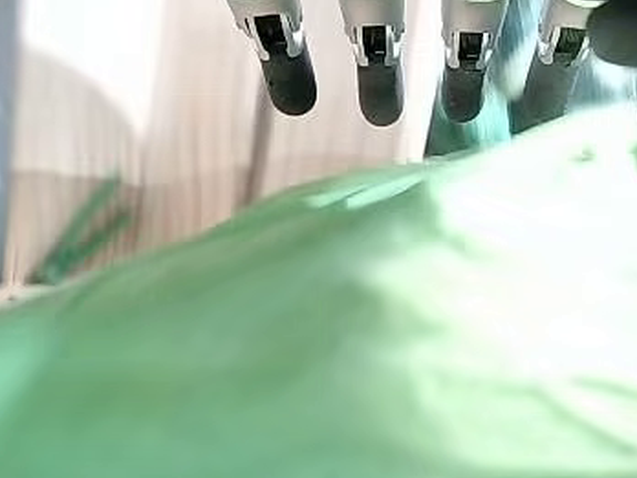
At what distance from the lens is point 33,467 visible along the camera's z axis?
0.186 meters

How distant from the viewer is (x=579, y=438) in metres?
0.138

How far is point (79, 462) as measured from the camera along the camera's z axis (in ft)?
0.599

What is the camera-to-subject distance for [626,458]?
4.94 inches

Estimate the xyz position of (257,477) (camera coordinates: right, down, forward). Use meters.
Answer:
(-0.016, 0.064, 0.159)

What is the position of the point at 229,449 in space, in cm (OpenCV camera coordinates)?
(-2.4, 5.8, 16.4)

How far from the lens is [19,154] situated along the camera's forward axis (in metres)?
0.288

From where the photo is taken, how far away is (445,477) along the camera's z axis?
0.134 meters

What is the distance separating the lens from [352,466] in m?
0.146

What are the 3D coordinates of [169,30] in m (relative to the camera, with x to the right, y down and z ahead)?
(-0.077, -0.110, 0.323)

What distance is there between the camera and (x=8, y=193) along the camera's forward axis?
28.9 cm

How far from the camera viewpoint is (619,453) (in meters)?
0.127
